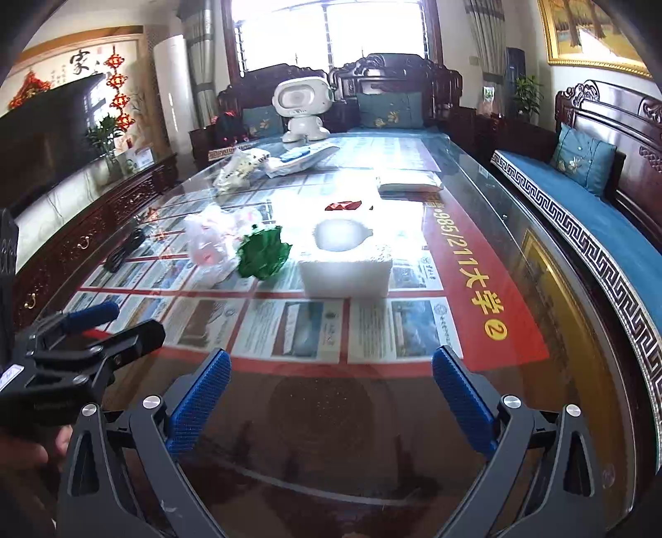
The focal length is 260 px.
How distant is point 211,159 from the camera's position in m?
1.716

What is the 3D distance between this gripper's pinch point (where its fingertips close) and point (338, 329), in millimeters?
95

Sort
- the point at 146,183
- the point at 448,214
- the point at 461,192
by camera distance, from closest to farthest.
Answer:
the point at 448,214, the point at 461,192, the point at 146,183

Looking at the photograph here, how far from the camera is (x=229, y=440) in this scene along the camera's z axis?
5.86 inches

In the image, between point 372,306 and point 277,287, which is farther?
point 277,287

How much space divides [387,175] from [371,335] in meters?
0.372

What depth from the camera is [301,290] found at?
0.266 meters

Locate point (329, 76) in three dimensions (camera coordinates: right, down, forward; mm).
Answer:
(1, -1727, 1674)

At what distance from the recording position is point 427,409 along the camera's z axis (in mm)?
156

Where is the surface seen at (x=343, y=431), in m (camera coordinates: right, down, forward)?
(0.010, 0.106, 0.153)

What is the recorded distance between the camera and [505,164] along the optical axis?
100.7 cm

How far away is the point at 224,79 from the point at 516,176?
261.6 centimetres

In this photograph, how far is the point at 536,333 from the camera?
18.3cm

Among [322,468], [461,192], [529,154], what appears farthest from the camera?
[529,154]

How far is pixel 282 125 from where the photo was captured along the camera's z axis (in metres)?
1.841

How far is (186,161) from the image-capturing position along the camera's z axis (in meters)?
1.880

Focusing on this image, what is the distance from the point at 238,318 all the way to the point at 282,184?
0.387 meters

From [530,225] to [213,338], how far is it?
1.632 feet

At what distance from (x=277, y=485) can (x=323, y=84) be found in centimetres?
116.0

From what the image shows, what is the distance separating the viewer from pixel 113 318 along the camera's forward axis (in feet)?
0.545

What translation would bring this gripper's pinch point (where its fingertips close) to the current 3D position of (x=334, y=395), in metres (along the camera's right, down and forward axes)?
(0.002, 0.051, 0.046)

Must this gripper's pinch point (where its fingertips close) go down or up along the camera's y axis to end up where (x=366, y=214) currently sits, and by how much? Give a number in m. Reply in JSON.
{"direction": "up", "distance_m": 0.103}

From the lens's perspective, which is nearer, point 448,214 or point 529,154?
point 448,214

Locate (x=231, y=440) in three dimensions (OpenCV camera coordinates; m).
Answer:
(-0.072, 0.119, 0.149)

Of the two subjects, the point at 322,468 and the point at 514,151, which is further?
the point at 514,151

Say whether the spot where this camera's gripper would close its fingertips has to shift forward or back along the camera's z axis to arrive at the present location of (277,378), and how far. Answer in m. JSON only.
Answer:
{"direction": "forward", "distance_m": 0.060}

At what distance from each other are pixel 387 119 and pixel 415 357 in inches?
79.54
